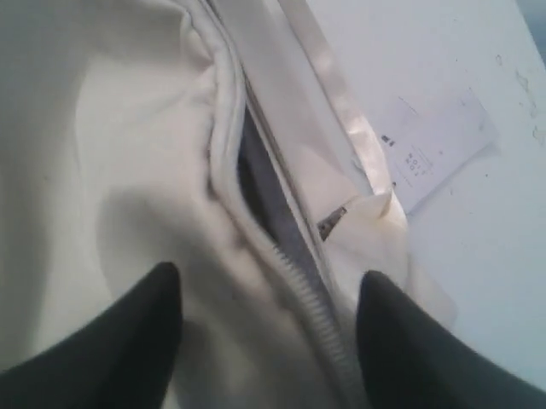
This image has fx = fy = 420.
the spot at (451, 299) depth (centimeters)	33.9
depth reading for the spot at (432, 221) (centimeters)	34.4
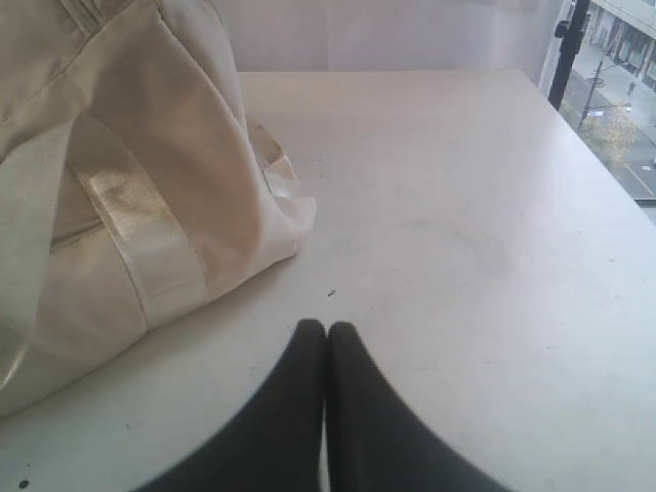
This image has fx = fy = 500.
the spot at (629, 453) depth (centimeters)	25.6
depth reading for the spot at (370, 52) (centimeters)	74.2
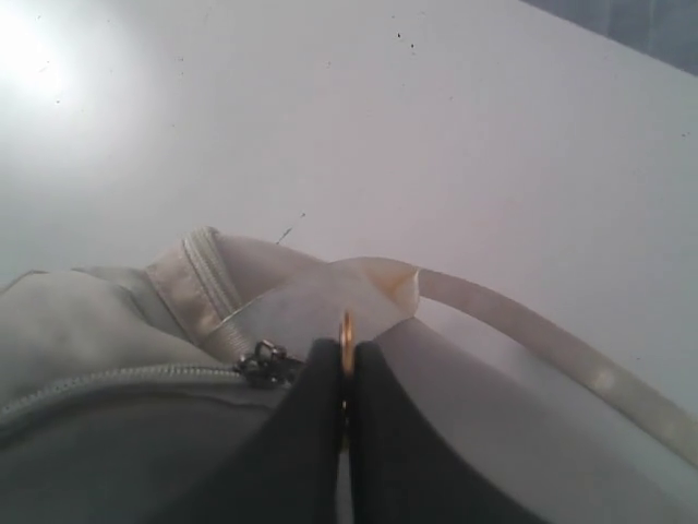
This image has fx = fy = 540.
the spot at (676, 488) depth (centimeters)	24.8
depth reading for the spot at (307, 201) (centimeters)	37.5
